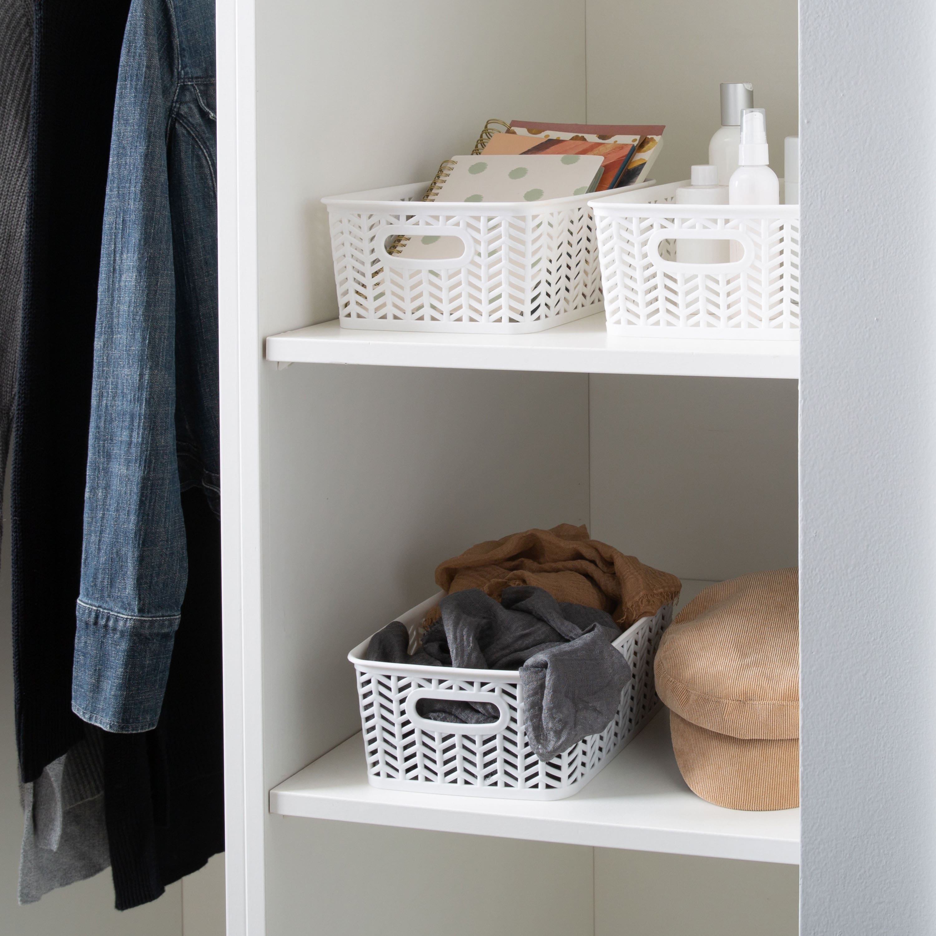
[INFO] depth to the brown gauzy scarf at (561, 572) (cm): 171
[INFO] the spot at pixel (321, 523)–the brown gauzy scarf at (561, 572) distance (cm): 26
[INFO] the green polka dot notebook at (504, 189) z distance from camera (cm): 170
